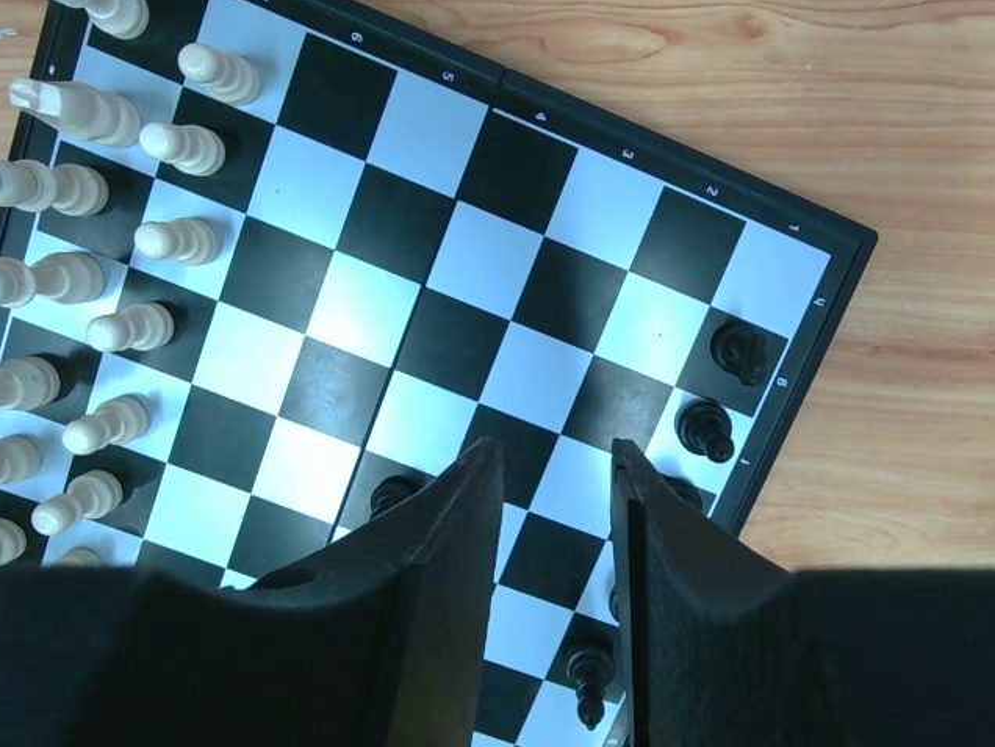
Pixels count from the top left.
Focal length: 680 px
Tell me the along-axis distance from the gripper's tips to the board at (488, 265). Answer in centimeters. I'd say 9.6 cm.
how far left-right is the board relative to the hand
Answer in centimeters. From here, 2.7 cm to the left.
